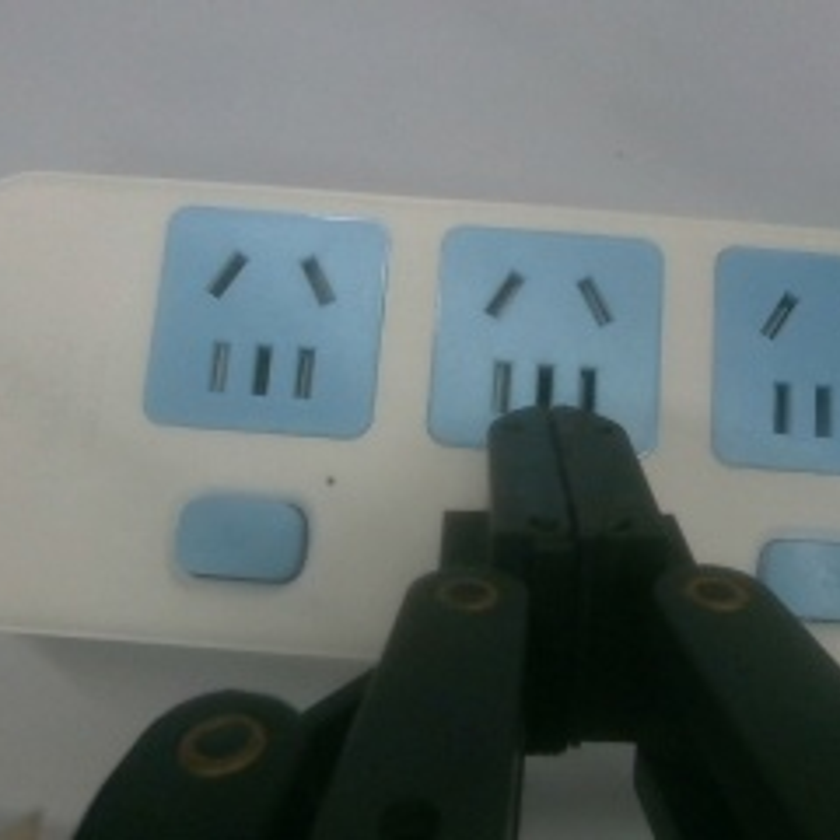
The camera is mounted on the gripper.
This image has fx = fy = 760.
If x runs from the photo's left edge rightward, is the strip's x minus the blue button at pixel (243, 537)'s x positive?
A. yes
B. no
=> B
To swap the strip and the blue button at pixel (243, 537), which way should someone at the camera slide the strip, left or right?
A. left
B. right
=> B
